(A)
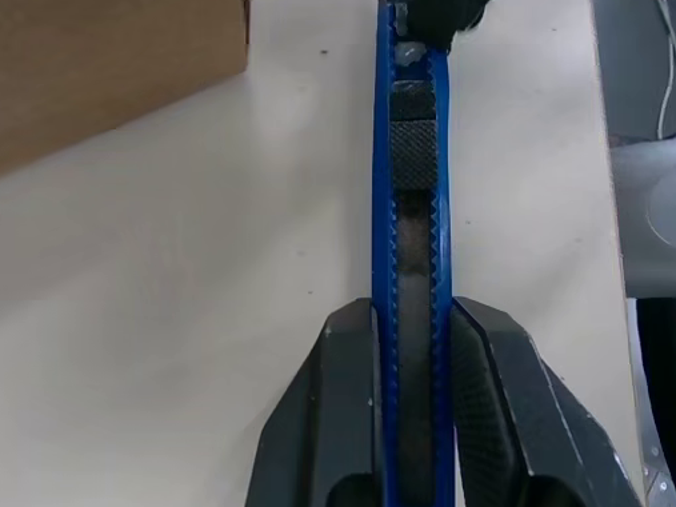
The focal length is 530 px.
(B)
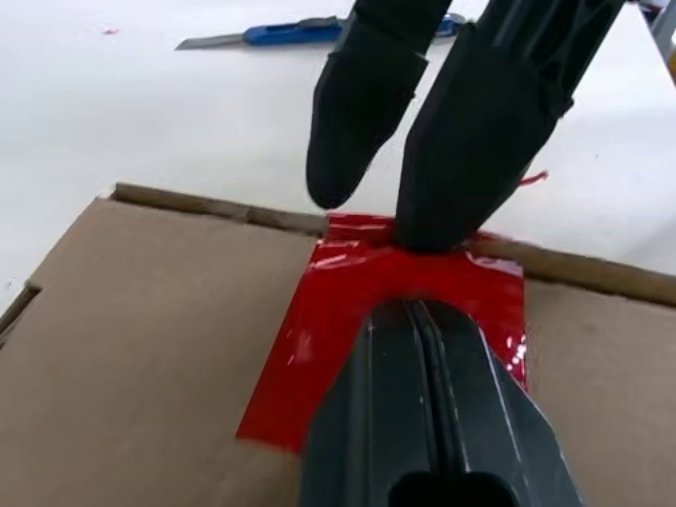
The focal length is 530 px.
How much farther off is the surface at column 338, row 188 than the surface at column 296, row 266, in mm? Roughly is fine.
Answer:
33 mm
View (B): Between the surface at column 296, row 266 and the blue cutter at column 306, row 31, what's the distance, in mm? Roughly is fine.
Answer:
200 mm
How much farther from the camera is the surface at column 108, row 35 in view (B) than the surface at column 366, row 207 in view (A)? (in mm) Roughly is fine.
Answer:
165 mm
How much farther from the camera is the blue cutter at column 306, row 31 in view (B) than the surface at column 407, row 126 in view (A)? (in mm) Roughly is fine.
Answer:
170 mm
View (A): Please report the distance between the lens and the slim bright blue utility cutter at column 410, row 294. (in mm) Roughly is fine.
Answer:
97 mm
